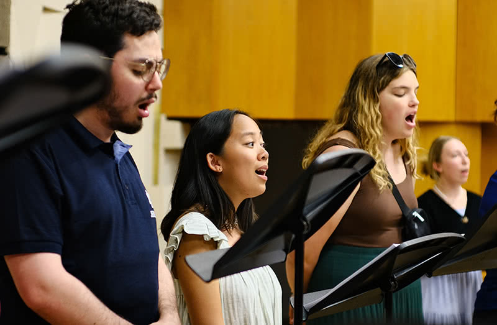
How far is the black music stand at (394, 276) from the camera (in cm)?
355.5
